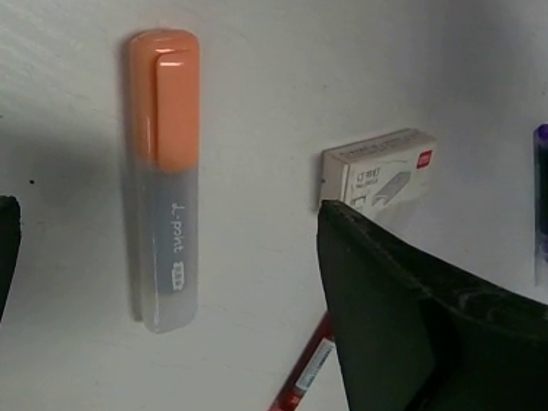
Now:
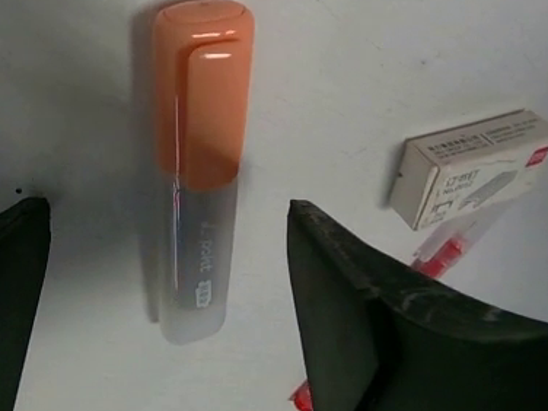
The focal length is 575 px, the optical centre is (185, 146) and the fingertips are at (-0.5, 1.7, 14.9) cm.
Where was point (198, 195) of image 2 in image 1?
[169, 179]
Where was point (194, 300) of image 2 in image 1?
[170, 282]
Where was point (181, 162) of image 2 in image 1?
[155, 149]
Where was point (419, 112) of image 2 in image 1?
[329, 128]
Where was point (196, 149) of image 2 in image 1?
[165, 137]
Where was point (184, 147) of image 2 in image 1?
[156, 136]
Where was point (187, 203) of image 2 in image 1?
[160, 185]
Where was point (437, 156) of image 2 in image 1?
[347, 158]
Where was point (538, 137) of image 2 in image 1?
[420, 142]
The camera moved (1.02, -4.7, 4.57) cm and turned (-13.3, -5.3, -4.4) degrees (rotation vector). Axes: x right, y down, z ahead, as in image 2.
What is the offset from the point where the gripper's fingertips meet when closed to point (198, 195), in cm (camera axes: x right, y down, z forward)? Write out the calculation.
In image 1: (169, 179)
Lens distortion: small
With the camera's turn undone = (169, 179) rotated by (13.3, 5.3, 4.4) degrees = (225, 45)
Shift in y = 45 − 195 = -150 px
Pixels from centre = 45 − 146 = -101 px
Depth = (focal length × move down − pixels from centre × move ahead) / shift = (575 × (-4.7) − (-101) × 4.57) / (-150) = (-2702.5 − (-461.57)) / (-150) = -2240.93 / (-150) = 14.9 cm
Right of the camera = (x − centre x) × depth / focal length = (198 − 185) × 14.9 / 575 = 0.3 cm
Down from the camera = (y − centre y) × depth / focal length = (195 − 146) × 14.9 / 575 = 1.3 cm
Offset = (right, down, depth) − fingertips = (0.3, 1.3, 14.9) − (-0.5, 1.7, 14.9) = (0.8, -0.4, 0.0) cm
Between the fingers? yes
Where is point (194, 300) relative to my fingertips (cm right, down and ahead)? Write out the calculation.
In image 1: (170, 282)
Lens distortion: small
With the camera's turn undone = (170, 282) rotated by (13.3, 5.3, 4.4) degrees = (218, 147)
Shift in y = 147 − 300 = -153 px
Pixels from centre = 147 − 146 = 1 px
Depth = (focal length × move down − pixels from centre × move ahead) / shift = (575 × (-4.7) − 1 × 4.57) / (-153) = (-2702.5 − 4.57) / (-153) = -2707.07 / (-153) = 17.7 cm
Right of the camera = (x − centre x) × depth / focal length = (194 − 185) × 17.7 / 575 = 0.3 cm
Down from the camera = (y − centre y) × depth / focal length = (300 − 146) × 17.7 / 575 = 4.7 cm
Offset = (right, down, depth) − fingertips = (0.3, 4.7, 17.7) − (-0.5, 1.7, 14.9) = (0.8, 3.0, 2.8) cm
Between the fingers? no
